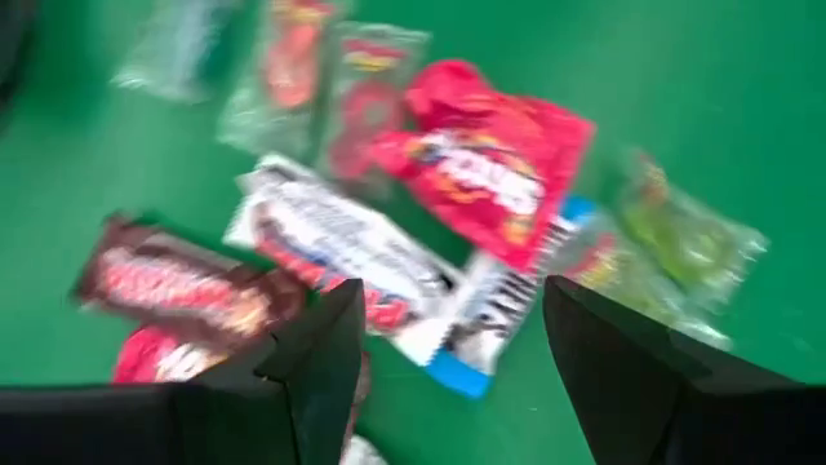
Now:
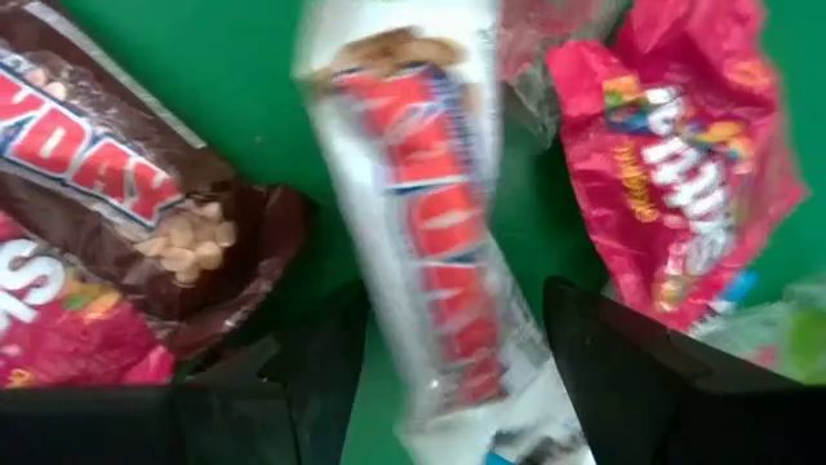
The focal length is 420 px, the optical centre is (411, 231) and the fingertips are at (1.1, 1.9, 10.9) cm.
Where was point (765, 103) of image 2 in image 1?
[490, 112]
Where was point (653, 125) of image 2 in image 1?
[443, 153]
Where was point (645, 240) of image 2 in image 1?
[478, 212]
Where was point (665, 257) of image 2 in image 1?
[497, 215]
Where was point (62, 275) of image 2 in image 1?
[204, 354]
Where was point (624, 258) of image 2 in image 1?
[475, 227]
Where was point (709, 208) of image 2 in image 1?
[501, 177]
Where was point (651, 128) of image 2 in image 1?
[442, 155]
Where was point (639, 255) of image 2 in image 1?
[481, 221]
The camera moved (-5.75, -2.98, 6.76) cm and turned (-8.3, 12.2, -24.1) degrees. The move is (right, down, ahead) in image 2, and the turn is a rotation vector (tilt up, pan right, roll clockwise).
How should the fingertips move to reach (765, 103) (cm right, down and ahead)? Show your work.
Match in image 1: (490, 112)
Lens distortion: small
Corrected for the turn = (490, 112) rotated by (8.3, -12.2, 24.1) degrees = (459, 75)
Shift in x = 459 - 765 = -306 px
Pixels from centre = 459 - 411 = 48 px
Depth = (focal length * move right - pixels from centre * move ahead) / shift = (420 * (-5.75) - 48 * 6.76) / (-306) = (-2415 - 324.48) / (-306) = -2739.48 / (-306) = 9.0 cm
Right of the camera ≈ 7.7 cm
Down from the camera ≈ -2.8 cm
Offset = (right, down, depth) - fingertips = (7.7, -2.8, 9.0) - (1.1, 1.9, 10.9) = (6.6, -4.7, -1.9) cm
Between the fingers? no
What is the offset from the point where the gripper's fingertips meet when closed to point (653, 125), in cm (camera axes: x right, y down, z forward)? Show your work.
Match in image 1: (443, 153)
Lens distortion: small
Corrected for the turn = (443, 153) rotated by (8.3, -12.2, 24.1) degrees = (398, 92)
Shift in x = 398 - 653 = -255 px
Pixels from centre = 398 - 411 = -13 px
Depth = (focal length * move right - pixels from centre * move ahead) / shift = (420 * (-5.75) - (-13) * 6.76) / (-255) = (-2415 - (-87.88)) / (-255) = -2327.12 / (-255) = 9.1 cm
Right of the camera = (x - centre x) * depth / focal length = (653 - 411) * 9.1 / 420 = 5.2 cm
Down from the camera = (y - centre y) * depth / focal length = (125 - 231) * 9.1 / 420 = -2.3 cm
Offset = (right, down, depth) - fingertips = (5.2, -2.3, 9.1) - (1.1, 1.9, 10.9) = (4.1, -4.2, -1.8) cm
Between the fingers? no
